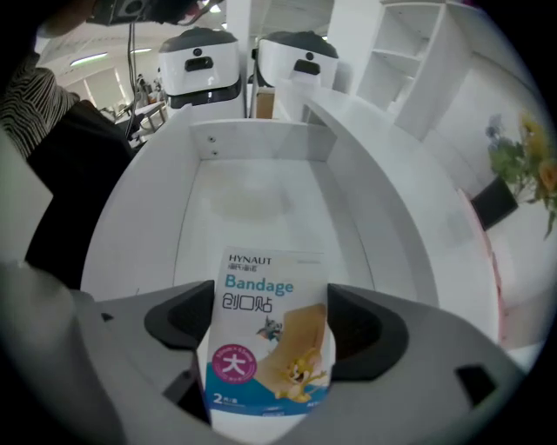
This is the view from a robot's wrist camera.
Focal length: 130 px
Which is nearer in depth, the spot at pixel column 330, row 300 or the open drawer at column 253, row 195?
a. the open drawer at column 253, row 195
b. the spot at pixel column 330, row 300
b
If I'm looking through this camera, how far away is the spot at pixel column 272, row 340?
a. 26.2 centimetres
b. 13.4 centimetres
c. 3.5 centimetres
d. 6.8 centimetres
d
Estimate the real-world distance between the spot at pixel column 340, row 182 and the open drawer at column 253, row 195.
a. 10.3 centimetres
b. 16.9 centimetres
b
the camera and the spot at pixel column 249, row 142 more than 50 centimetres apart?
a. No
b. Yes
a
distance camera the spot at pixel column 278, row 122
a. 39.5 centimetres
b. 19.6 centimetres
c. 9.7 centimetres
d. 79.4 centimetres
b
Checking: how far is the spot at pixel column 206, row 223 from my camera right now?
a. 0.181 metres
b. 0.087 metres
a
